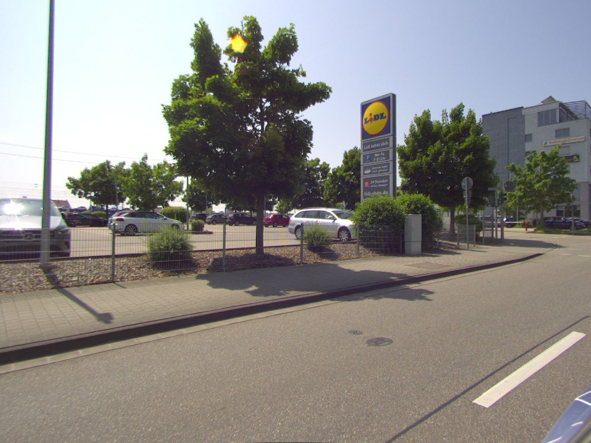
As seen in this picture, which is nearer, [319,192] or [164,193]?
[164,193]

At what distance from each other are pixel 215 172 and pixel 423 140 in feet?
61.5

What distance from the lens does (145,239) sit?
771 cm

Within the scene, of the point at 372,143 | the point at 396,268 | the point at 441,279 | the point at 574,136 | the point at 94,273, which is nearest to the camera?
the point at 94,273

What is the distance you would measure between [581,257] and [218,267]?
1388cm

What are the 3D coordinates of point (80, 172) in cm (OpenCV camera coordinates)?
(-2443, -532, 4141)

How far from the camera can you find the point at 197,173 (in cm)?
873

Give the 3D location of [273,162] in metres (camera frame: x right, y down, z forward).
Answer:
(-0.53, -1.37, 8.79)

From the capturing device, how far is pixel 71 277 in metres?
7.10

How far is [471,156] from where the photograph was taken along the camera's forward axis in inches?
861

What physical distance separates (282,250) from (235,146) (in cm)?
336

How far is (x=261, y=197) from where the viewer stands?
34.0ft

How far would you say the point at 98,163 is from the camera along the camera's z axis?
42387 mm

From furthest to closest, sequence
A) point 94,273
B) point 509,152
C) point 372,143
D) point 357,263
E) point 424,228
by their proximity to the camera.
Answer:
1. point 509,152
2. point 372,143
3. point 424,228
4. point 357,263
5. point 94,273

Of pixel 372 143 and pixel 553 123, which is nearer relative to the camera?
pixel 372 143

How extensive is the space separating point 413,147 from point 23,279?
73.5 ft

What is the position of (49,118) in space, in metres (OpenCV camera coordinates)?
(-5.10, -2.06, 7.55)

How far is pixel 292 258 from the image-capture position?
1069cm

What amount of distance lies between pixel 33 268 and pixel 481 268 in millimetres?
11382

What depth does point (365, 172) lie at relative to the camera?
20.2 m

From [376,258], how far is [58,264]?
8.77 m

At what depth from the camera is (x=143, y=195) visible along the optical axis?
30886 mm

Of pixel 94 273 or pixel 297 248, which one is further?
pixel 297 248
